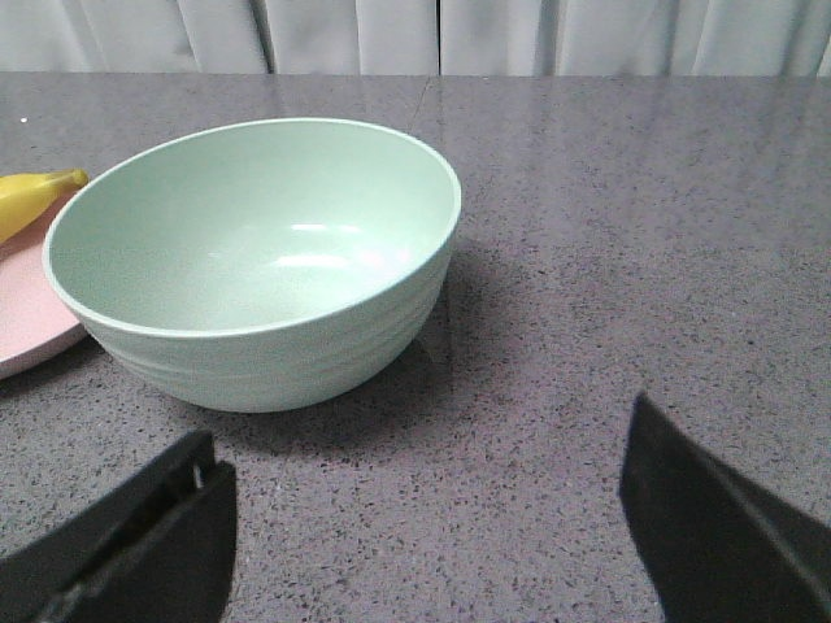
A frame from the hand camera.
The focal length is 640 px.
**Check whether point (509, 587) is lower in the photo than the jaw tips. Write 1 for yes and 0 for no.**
1.

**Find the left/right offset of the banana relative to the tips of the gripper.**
0.273 m left.

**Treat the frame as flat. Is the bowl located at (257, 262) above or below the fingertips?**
Above.

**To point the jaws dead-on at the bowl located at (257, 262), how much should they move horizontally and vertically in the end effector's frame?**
0.102 m left, then 0.051 m down.

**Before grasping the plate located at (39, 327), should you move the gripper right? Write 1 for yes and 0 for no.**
0

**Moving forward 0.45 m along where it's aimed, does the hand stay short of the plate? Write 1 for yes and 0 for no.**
0

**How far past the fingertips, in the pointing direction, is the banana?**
0.347 m.

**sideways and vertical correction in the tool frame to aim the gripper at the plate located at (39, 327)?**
0.231 m left, then 0.085 m down.

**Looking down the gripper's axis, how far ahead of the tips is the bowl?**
0.288 m.

